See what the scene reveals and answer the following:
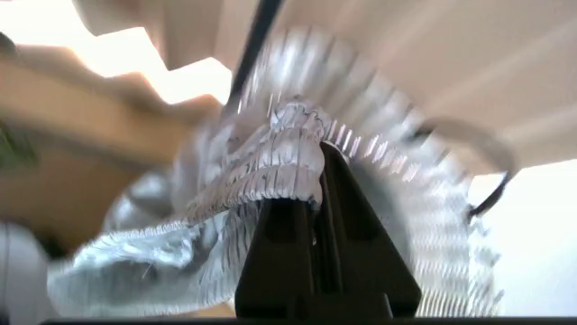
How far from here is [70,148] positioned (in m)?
0.64

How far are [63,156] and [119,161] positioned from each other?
109 millimetres

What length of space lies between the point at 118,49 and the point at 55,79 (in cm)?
15.4

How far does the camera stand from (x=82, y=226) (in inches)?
24.27

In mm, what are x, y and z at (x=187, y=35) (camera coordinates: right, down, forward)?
(-232, -297, 676)

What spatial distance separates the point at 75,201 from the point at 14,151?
157mm

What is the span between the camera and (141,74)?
72.9cm

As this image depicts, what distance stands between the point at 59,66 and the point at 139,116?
202 mm

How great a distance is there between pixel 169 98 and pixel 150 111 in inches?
2.27

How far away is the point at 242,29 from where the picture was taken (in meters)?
0.62

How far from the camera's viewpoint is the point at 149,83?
737 millimetres

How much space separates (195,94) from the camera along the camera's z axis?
77.1 centimetres

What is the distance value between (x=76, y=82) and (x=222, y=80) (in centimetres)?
33.7

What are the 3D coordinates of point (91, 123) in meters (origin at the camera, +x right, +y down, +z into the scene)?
(-0.448, -0.094, 0.665)

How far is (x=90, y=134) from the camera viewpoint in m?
0.66

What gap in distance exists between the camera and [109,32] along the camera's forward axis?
2.244 ft

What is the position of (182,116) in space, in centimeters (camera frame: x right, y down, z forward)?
(-26.5, -11.9, 74.2)

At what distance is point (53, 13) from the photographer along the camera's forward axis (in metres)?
0.67
